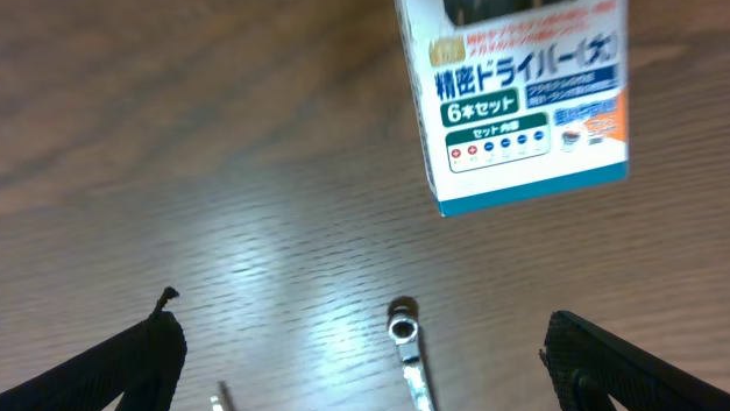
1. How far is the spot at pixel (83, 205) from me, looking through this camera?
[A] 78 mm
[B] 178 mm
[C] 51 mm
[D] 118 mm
B
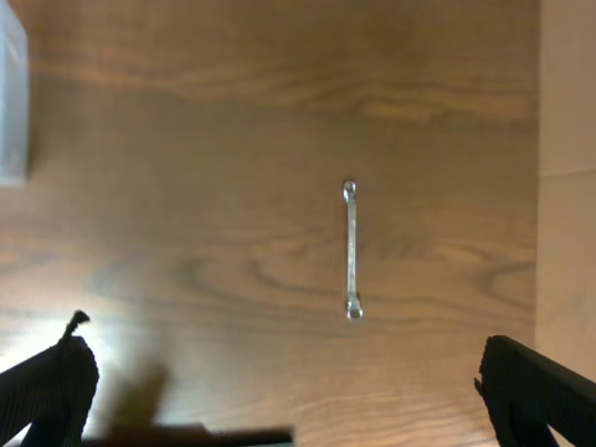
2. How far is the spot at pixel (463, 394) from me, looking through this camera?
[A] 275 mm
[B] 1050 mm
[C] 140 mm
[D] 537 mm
D
